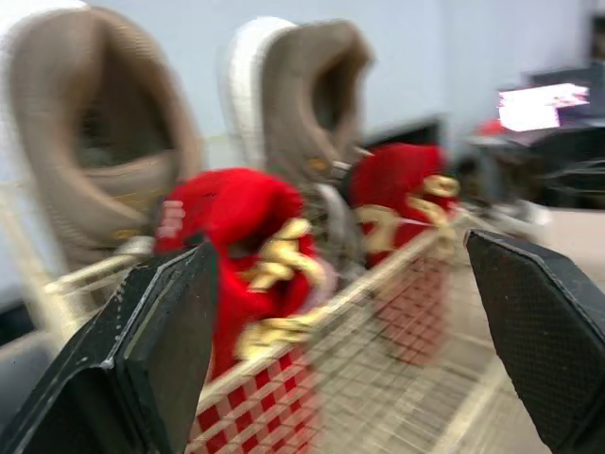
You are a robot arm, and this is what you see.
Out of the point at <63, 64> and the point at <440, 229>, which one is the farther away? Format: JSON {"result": "point at <440, 229>"}
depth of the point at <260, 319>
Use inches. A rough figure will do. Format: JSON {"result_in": 6}
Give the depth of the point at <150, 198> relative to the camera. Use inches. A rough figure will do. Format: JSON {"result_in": 7}
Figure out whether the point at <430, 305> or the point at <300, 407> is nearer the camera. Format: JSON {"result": "point at <300, 407>"}
